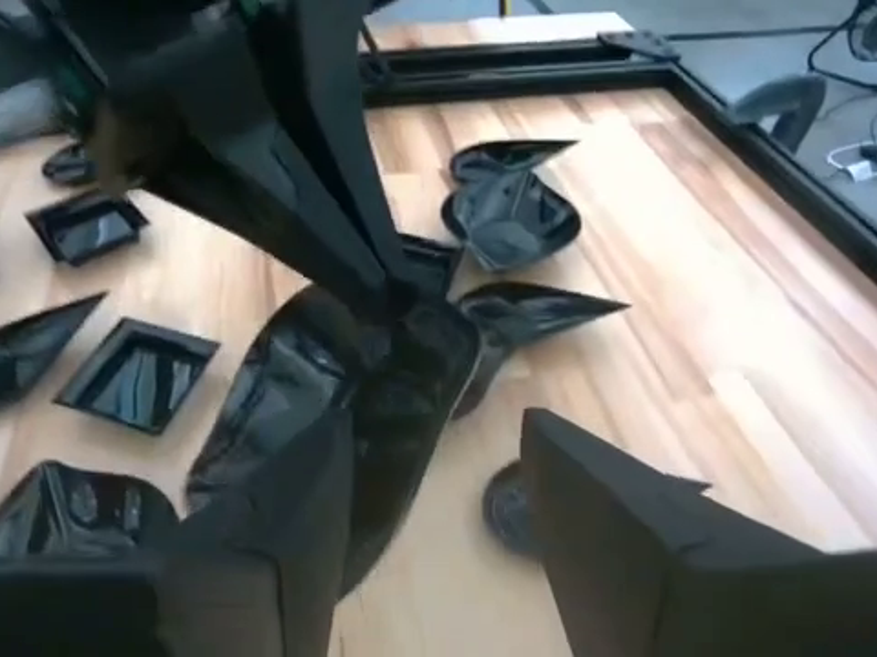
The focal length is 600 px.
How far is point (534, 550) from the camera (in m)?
0.265
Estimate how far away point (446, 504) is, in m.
0.279
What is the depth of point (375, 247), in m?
0.147
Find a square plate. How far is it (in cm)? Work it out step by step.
Pixel: (92, 221)
Edges: (42, 244), (133, 206)
Span in the image = √((133 − 42)² + (244 − 206)²) = 99 px
Actual span ≈ 6.1 cm
Depth = focal length × actual span / span in the image = 600 × 6.1 / 99 = 37.0 cm
